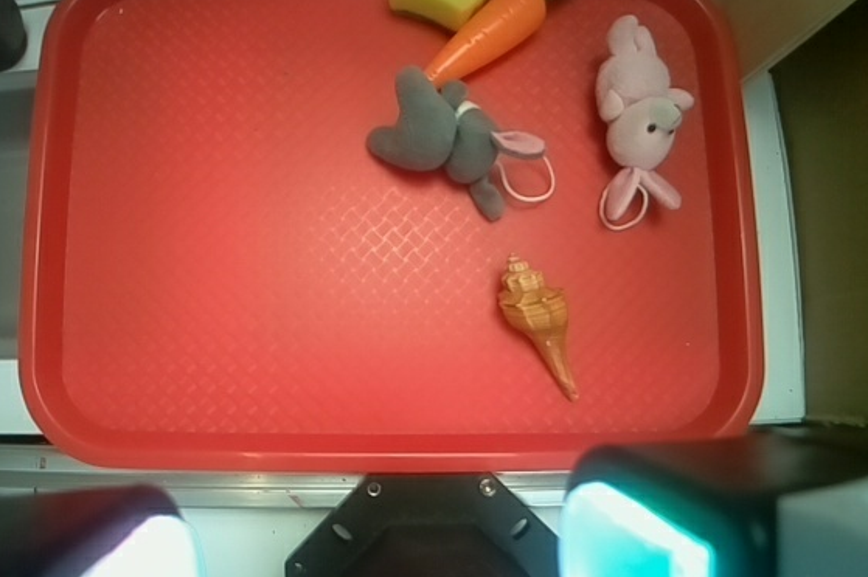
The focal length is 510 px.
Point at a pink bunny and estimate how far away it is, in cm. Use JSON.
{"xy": [638, 112], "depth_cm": 26.2}
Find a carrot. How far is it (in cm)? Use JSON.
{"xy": [489, 31], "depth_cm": 27.8}
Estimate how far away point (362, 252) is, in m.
0.289
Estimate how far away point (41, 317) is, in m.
0.277
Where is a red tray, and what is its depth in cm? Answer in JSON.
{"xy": [221, 366], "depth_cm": 28.5}
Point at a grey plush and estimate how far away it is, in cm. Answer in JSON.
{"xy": [440, 135], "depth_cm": 25.8}
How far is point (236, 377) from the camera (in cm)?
28.4
